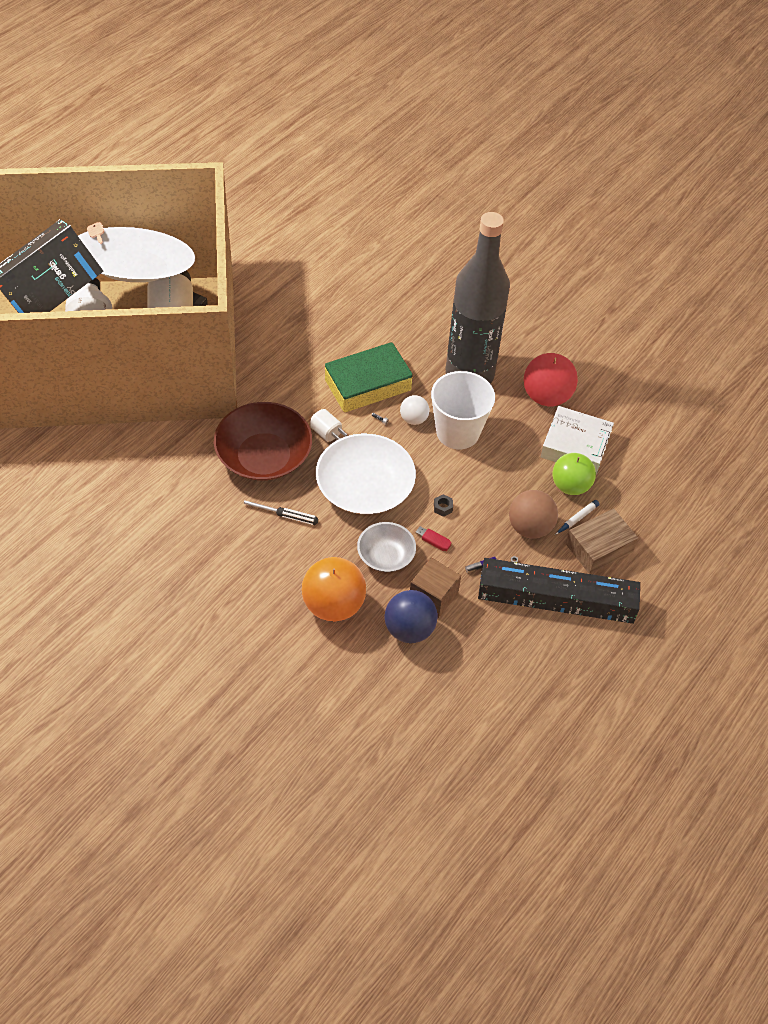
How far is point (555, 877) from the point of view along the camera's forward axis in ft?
4.61

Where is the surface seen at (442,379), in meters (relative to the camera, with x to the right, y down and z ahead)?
(0.083, -0.189, 1.728)

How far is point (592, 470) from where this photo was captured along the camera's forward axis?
5.542 ft

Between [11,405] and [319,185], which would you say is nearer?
[11,405]

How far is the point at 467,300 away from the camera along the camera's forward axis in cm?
168.0

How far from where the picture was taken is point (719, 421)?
181.0cm

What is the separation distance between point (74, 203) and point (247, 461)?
1.537 feet

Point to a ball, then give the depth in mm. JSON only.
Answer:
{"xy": [414, 410], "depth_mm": 1750}

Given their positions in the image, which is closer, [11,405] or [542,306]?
[11,405]

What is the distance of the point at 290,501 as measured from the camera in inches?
66.77

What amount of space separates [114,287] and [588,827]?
3.601 ft

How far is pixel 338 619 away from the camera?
1.56 metres

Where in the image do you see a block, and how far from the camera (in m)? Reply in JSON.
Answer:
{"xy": [601, 540], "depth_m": 1.637}

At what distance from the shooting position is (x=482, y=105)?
87.37 inches

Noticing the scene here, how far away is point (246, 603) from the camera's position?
1.60 metres

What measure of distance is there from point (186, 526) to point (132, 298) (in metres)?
0.45

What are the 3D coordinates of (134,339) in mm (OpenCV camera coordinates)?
(-334, -231, 1625)

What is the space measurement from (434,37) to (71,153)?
0.74 metres
